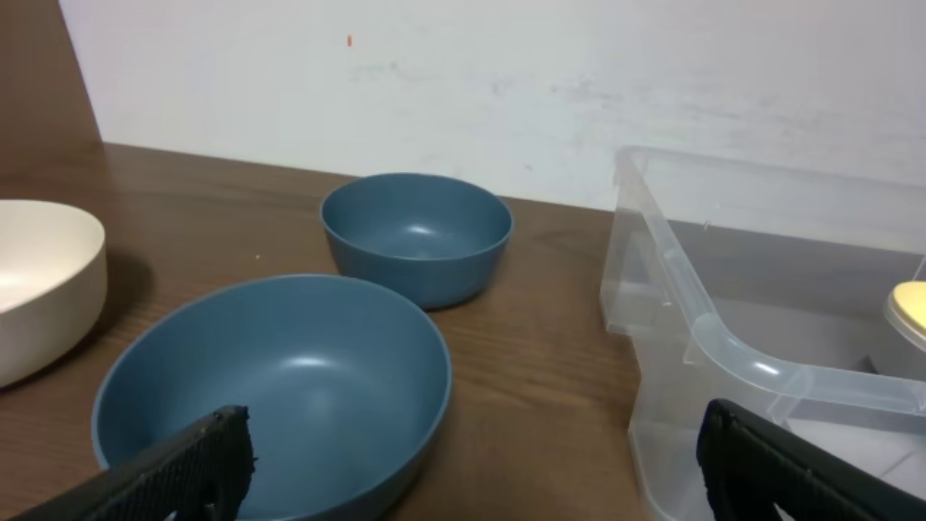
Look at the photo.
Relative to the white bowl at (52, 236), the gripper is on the right.
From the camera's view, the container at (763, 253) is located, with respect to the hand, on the right.
